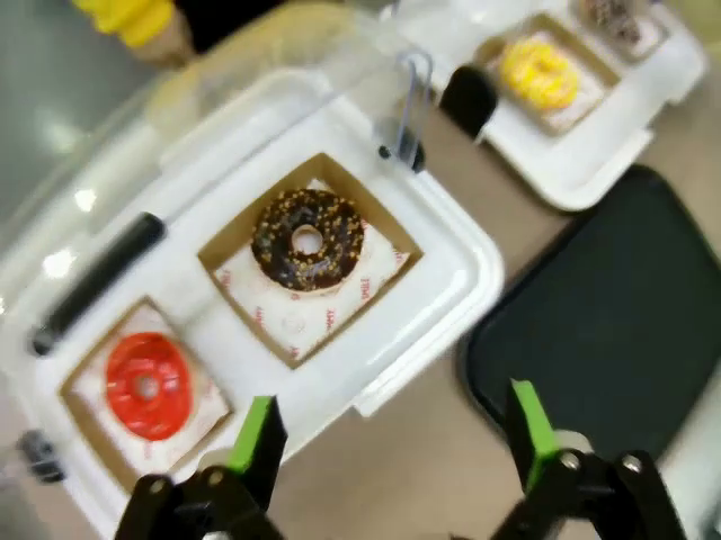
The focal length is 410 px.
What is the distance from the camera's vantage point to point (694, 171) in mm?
396

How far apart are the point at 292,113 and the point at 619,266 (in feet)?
1.173

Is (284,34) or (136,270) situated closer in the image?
(284,34)

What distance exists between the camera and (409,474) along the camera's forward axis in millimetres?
332

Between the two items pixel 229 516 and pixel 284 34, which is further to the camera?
pixel 284 34

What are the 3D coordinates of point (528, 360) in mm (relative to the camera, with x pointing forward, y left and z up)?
(351, -147, -64)

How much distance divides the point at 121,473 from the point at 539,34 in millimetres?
665

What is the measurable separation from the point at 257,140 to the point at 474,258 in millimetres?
226

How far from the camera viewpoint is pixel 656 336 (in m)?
0.358

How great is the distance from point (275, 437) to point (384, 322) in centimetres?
22.1

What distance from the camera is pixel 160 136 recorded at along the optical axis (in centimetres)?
18.5

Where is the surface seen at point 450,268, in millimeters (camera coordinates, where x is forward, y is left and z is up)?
(354, -72, 20)

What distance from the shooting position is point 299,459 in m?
0.331

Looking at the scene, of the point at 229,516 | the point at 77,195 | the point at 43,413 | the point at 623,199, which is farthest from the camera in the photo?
the point at 623,199

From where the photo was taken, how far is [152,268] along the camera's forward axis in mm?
352

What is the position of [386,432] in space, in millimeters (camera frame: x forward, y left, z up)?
(338, -16, -123)

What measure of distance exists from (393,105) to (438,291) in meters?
0.199

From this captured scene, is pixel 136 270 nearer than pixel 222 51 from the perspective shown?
No

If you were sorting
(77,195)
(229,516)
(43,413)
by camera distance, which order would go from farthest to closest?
(43,413) > (77,195) > (229,516)

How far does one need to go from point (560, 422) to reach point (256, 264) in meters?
0.316

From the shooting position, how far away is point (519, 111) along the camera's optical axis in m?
0.391

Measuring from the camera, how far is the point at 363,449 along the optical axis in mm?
334

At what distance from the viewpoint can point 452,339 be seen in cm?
32.6
